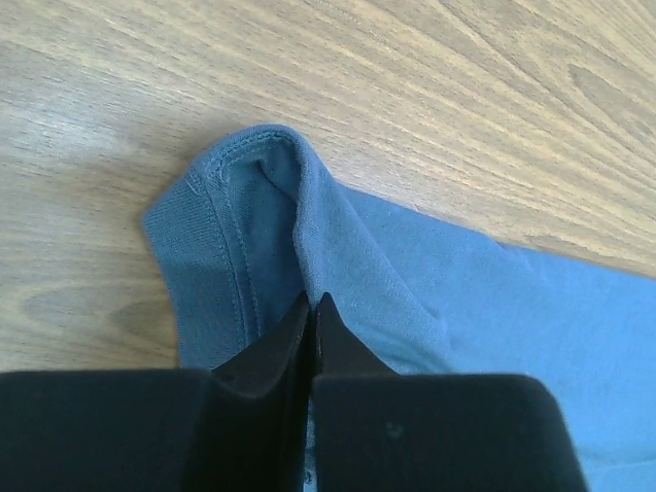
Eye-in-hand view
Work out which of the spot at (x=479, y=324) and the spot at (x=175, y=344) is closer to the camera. spot at (x=175, y=344)
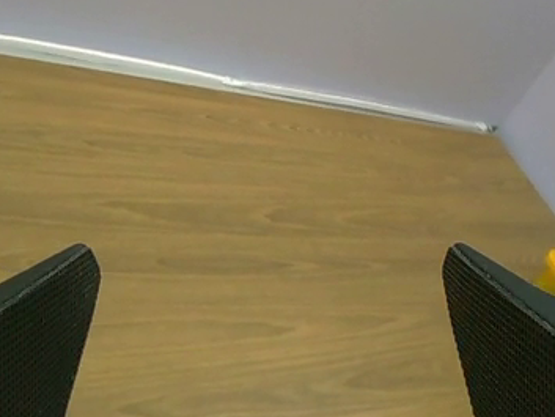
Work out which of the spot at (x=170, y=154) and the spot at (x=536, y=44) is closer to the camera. spot at (x=170, y=154)
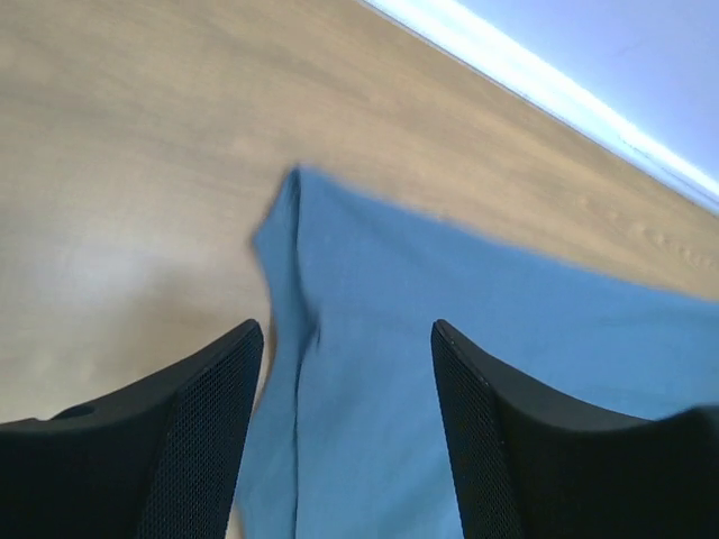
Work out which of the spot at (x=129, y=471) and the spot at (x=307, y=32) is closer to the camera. spot at (x=129, y=471)
